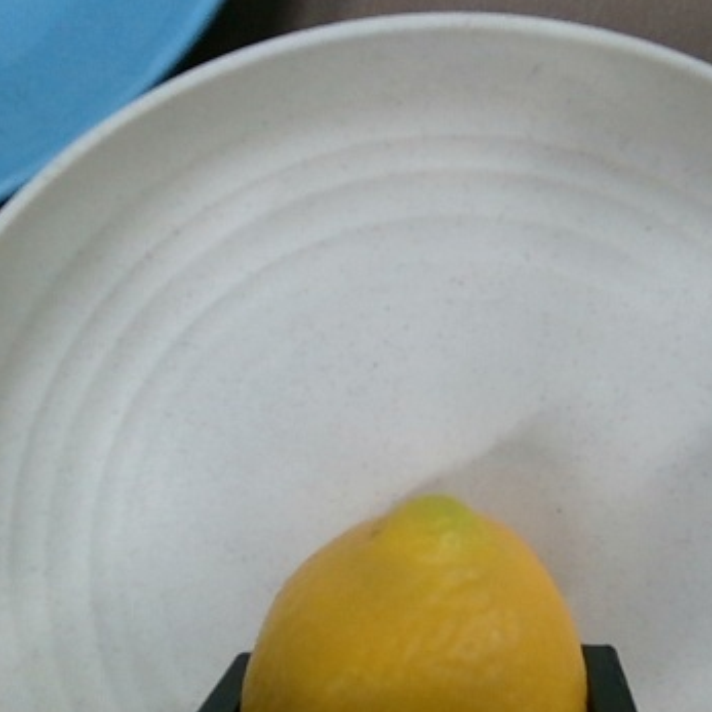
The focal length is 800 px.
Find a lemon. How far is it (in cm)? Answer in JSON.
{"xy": [415, 708], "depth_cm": 11.5}
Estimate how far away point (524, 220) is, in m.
0.157
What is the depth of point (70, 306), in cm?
14.8
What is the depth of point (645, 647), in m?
0.171
